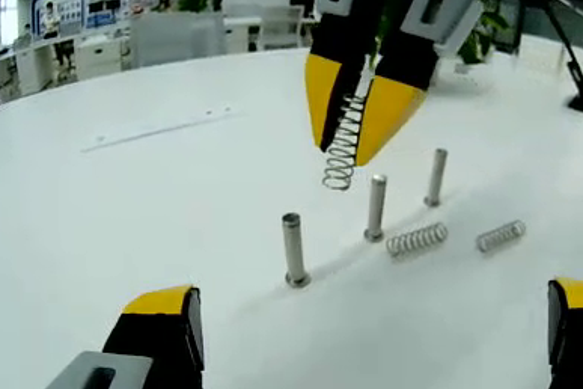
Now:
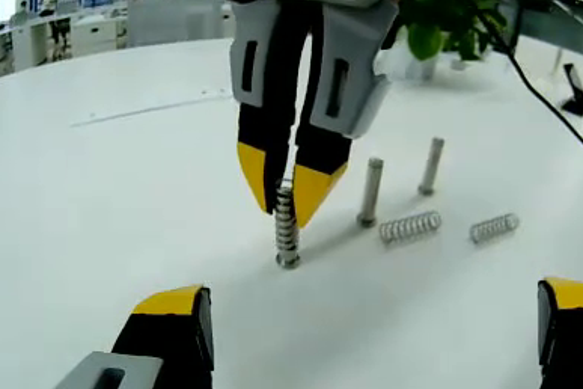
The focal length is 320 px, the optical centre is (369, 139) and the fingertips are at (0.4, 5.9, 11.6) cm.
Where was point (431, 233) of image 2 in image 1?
[438, 245]
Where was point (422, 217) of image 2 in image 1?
[428, 230]
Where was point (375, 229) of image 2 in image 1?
[383, 244]
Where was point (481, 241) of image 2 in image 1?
[488, 250]
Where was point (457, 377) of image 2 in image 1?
[466, 387]
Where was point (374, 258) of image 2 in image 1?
[382, 272]
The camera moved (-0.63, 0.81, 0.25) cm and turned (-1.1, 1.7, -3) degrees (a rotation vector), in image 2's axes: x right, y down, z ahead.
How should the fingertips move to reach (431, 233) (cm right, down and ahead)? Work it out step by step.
Match in image 1: (438, 245)
Lens distortion: small
Without the rotation = (438, 245) rotated by (1.1, -1.7, 3) degrees = (422, 241)
Disparity in x = 422 - 431 = -9 px, too small to triangulate
Depth: about 26.3 cm
Right of the camera: about 5.3 cm
Down from the camera: about 8.1 cm
Offset = (right, down, depth) - fingertips = (5.3, 8.1, 26.3) - (0.4, 5.9, 11.6) = (4.9, 2.2, 14.7) cm
Would closing now pinch that exact spot? no
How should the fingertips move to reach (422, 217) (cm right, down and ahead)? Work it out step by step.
Match in image 1: (428, 230)
Lens distortion: small
Without the rotation = (428, 230) rotated by (1.1, -1.7, 3) degrees = (413, 226)
Disparity in x = 413 - 422 = -9 px, too small to triangulate
Depth: about 26.4 cm
Right of the camera: about 4.5 cm
Down from the camera: about 6.7 cm
Offset = (right, down, depth) - fingertips = (4.5, 6.7, 26.4) - (0.4, 5.9, 11.6) = (4.1, 0.8, 14.8) cm
Would closing now pinch that exact spot? no
